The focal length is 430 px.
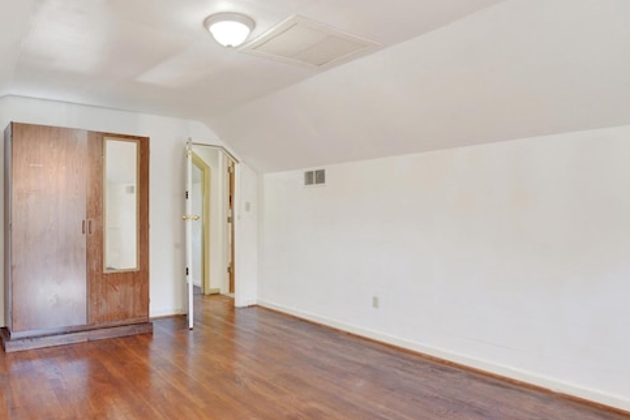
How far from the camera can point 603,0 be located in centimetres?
239

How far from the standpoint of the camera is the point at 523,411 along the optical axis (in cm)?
291

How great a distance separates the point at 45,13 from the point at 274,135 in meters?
2.77

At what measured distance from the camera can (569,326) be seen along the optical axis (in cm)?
320

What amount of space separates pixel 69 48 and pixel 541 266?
12.6 ft

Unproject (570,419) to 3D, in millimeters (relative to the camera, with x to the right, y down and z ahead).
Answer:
(1582, 1307, 2833)

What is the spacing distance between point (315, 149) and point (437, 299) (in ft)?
6.72

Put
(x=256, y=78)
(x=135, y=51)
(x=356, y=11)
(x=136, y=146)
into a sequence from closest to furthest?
(x=356, y=11) → (x=135, y=51) → (x=256, y=78) → (x=136, y=146)

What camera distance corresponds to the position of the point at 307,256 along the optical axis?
532cm

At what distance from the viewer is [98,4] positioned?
245 centimetres

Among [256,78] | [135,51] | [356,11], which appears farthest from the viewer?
[256,78]

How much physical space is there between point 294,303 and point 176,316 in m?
1.50

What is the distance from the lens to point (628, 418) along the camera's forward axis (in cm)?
288

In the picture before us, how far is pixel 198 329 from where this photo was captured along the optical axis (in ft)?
15.6

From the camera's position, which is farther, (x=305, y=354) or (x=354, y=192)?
(x=354, y=192)

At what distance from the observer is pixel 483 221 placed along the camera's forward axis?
145 inches

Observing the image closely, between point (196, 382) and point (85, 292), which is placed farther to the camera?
point (85, 292)

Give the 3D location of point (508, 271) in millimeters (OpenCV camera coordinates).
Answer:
(1499, 488, 3536)

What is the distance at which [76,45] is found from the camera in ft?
9.90

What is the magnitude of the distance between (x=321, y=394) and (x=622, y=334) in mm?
2004

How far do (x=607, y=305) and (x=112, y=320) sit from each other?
4273 millimetres

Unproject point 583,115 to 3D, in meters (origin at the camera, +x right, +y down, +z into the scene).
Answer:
(1.76, -0.62, 3.05)

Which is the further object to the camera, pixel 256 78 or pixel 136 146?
pixel 136 146
